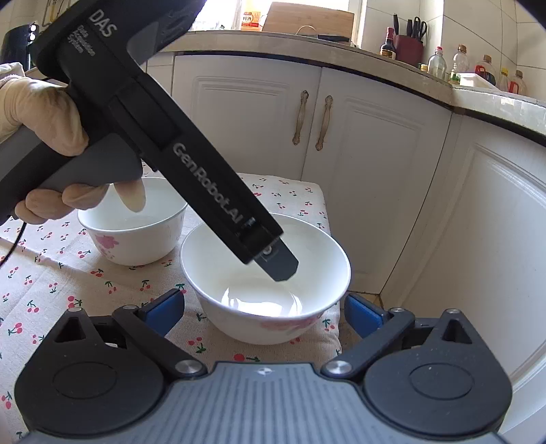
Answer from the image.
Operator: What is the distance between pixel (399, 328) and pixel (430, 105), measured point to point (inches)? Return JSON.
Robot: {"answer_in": 26.9}
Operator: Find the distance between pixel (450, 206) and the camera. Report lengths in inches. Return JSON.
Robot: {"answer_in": 20.6}
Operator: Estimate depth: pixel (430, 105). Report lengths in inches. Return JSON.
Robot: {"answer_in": 19.6}
